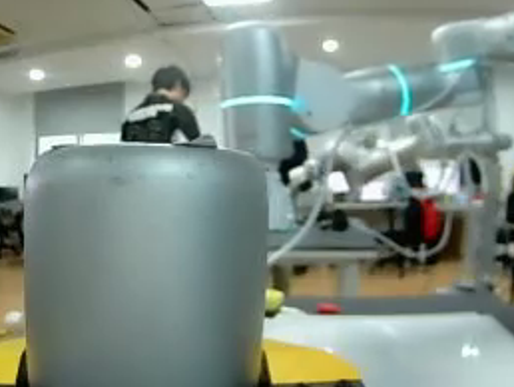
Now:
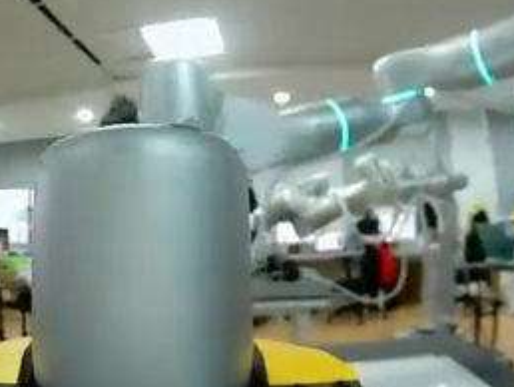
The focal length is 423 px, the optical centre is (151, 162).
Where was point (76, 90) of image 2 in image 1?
[124, 37]
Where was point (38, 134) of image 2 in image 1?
[86, 80]
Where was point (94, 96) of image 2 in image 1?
[143, 42]
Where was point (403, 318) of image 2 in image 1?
[443, 273]
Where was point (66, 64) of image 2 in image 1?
[114, 12]
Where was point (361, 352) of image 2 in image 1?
[401, 306]
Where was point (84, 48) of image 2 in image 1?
out of view
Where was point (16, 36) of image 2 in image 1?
out of view
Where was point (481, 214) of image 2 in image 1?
out of view
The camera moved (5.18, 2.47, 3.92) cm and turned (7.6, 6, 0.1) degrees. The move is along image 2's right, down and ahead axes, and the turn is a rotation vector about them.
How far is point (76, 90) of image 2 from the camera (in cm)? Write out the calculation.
In image 1: (124, 37)
Lens distortion: small
Without the rotation = (124, 37) rotated by (-7.6, -6, -0.1) degrees = (80, 95)
Parallax in y = 95 - 90 = 5 px, too small to triangulate
Depth: about 449.2 cm
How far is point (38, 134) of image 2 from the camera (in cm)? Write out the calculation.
In image 1: (86, 80)
Lens distortion: small
Without the rotation = (86, 80) rotated by (-7.6, -6, -0.1) degrees = (41, 136)
Parallax in x = 41 - 38 = 3 px, too small to triangulate
Depth: about 558.0 cm
